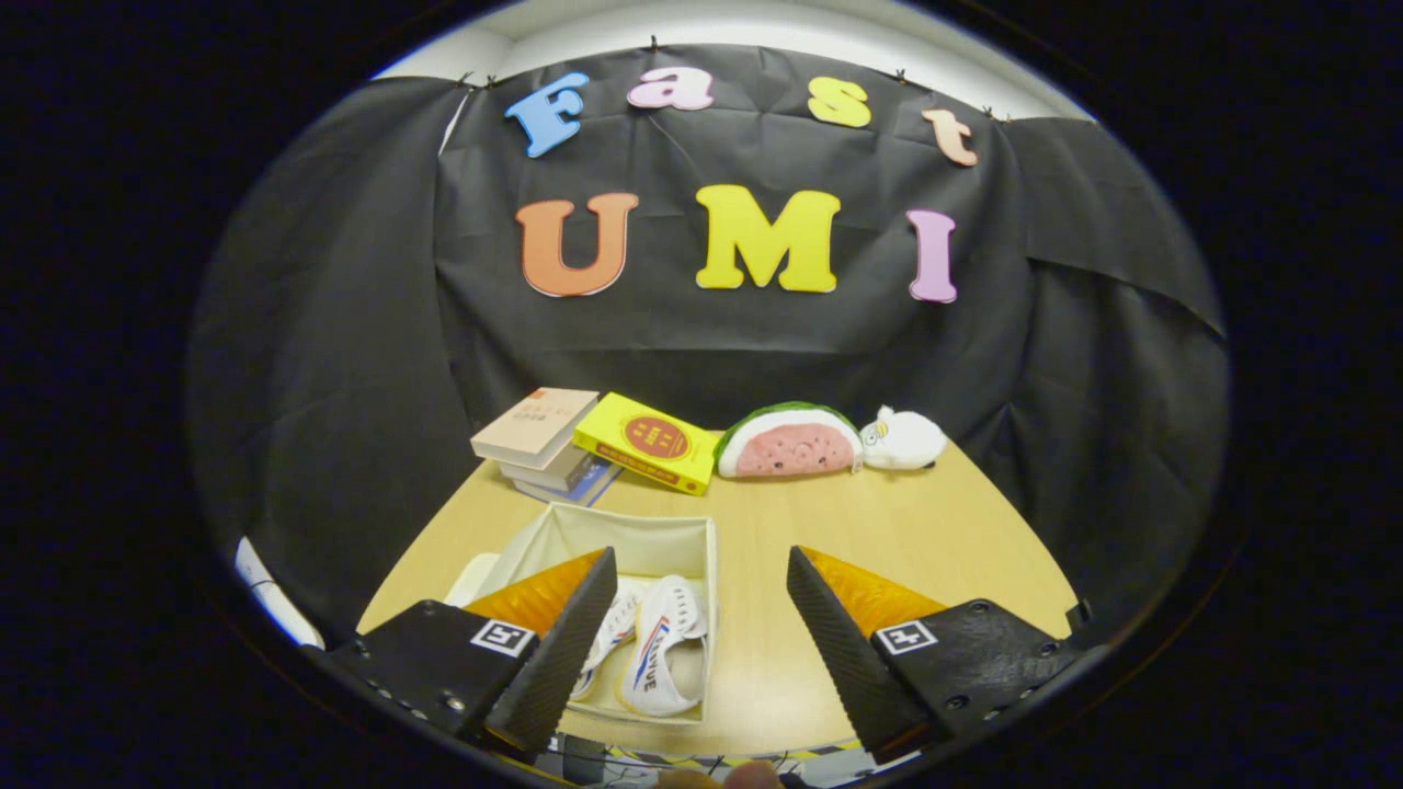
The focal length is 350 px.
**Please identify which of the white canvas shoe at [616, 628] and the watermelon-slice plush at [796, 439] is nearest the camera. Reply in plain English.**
The white canvas shoe, it seems.

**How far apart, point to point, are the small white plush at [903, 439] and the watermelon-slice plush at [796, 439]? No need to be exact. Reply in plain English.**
Around 23 cm.

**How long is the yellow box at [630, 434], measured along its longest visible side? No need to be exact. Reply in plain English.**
It measures roughly 26 cm.

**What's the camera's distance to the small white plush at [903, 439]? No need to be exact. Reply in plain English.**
That's 64 cm.

